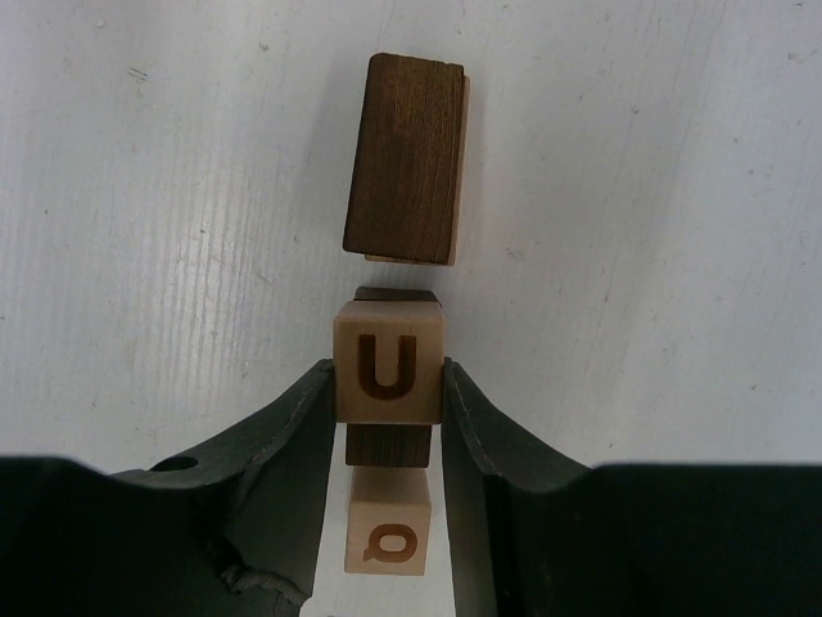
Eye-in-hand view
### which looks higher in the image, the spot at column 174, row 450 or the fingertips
the fingertips

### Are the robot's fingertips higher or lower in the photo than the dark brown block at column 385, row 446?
higher

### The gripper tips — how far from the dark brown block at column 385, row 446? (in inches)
about 1.6 inches

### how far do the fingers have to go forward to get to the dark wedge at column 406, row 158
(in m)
about 0.045 meters

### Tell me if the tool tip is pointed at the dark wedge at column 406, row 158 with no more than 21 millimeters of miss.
no

